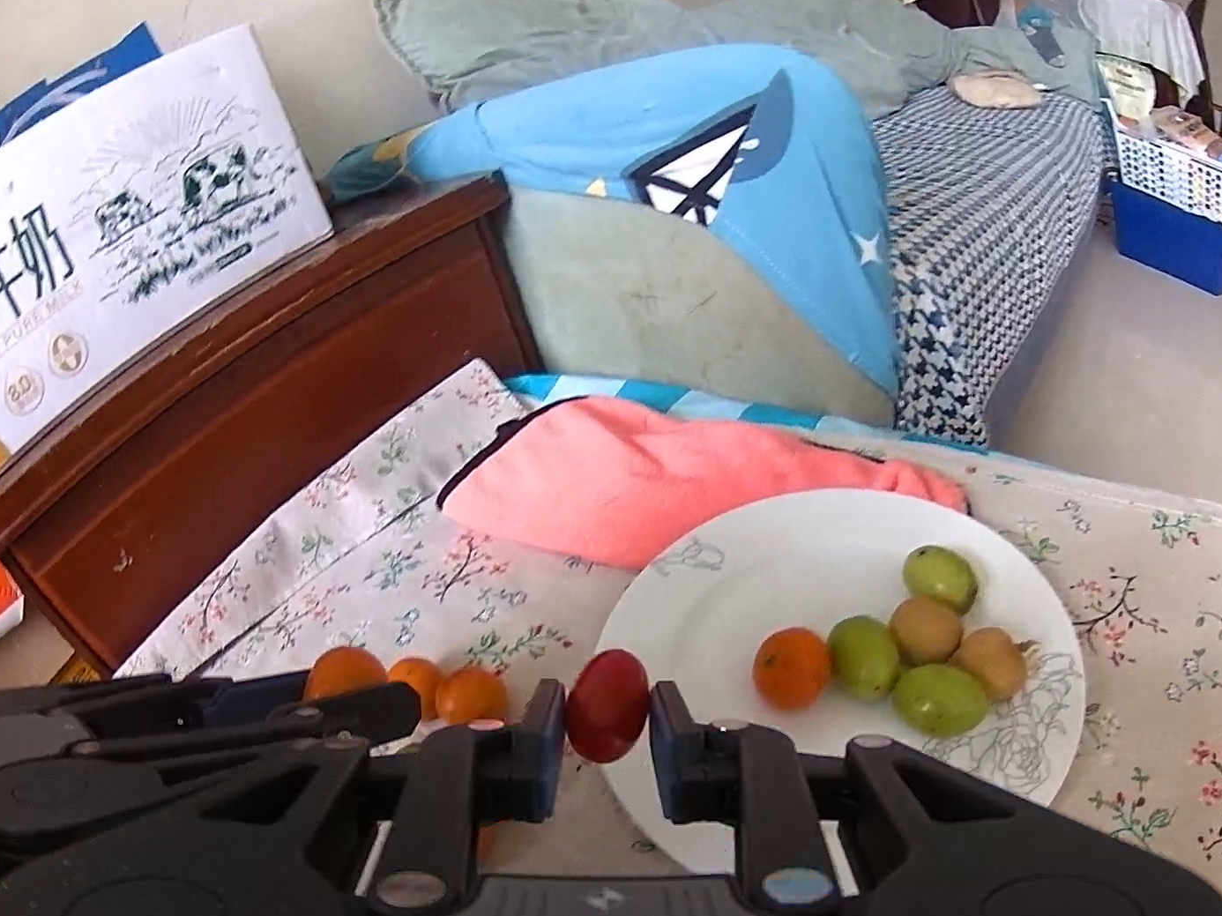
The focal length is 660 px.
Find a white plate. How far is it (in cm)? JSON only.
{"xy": [815, 559], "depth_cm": 30.0}
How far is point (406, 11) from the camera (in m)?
0.598
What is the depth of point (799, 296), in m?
0.365
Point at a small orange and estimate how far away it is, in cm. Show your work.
Position in the image: (790, 663)
Edge pixels: (766, 701), (816, 634)
Apparent size = √((816 − 766)² + (701 − 634)²) = 84 px
Real size ≈ 3.1 cm
Distance from the camera = focal length × real size ÷ apparent size = 660 × 3.1 ÷ 84 = 24.4 cm
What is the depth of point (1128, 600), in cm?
23.3
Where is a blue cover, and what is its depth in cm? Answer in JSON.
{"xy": [746, 141], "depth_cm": 31.9}
